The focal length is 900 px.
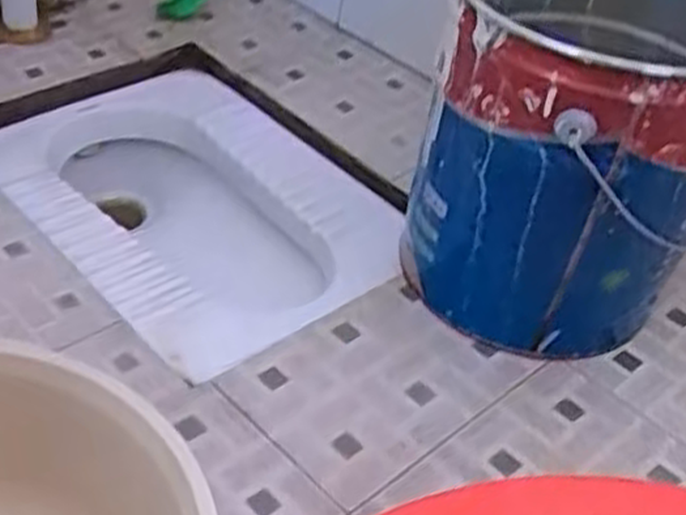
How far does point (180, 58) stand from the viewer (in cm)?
128.4

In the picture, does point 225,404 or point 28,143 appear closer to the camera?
point 225,404

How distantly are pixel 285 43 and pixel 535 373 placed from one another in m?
0.65

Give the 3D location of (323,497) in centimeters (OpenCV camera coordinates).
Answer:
(-1.7, 20.3, 76.1)

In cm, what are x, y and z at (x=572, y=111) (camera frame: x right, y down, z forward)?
(17.7, -11.3, 73.2)

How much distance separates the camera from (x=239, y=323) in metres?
0.94

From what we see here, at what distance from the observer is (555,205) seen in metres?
0.80

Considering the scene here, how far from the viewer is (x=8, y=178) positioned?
106.8cm

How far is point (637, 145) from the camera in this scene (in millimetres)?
743

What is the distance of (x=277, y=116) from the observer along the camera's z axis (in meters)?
1.23

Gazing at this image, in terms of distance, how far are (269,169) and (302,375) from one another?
37.5 centimetres

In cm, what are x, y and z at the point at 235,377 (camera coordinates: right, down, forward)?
(-10.2, 11.3, 84.6)

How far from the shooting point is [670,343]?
963 mm

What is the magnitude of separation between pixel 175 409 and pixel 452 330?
30.1 centimetres

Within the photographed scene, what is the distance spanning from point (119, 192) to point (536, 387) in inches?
26.28

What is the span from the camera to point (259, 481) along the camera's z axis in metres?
0.77

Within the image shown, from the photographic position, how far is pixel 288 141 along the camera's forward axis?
3.882 feet

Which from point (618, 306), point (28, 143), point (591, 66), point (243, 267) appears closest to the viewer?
point (591, 66)

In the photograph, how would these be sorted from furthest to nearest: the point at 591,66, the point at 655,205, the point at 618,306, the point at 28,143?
the point at 28,143 → the point at 618,306 → the point at 655,205 → the point at 591,66

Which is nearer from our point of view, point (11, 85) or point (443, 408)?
point (443, 408)

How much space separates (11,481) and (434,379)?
15.98 inches

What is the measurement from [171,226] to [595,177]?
0.54 meters
